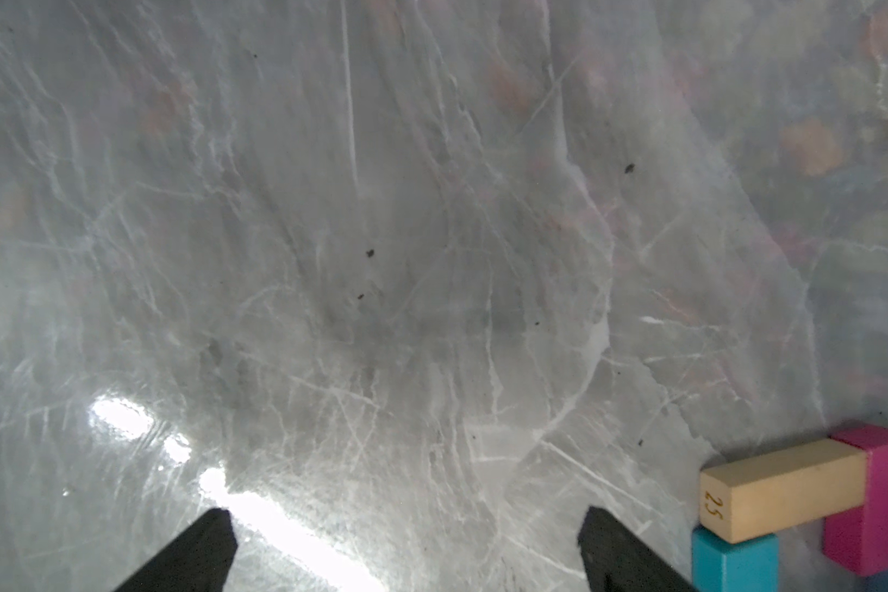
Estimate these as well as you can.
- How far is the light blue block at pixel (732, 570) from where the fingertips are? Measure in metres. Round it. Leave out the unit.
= 0.16
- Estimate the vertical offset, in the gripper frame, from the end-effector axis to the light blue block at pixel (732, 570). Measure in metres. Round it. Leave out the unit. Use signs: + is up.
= -0.07
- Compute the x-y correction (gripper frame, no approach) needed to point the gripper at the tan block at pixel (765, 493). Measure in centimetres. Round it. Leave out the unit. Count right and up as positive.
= (15, -4)
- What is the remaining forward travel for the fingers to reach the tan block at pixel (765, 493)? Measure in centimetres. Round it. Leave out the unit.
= 4
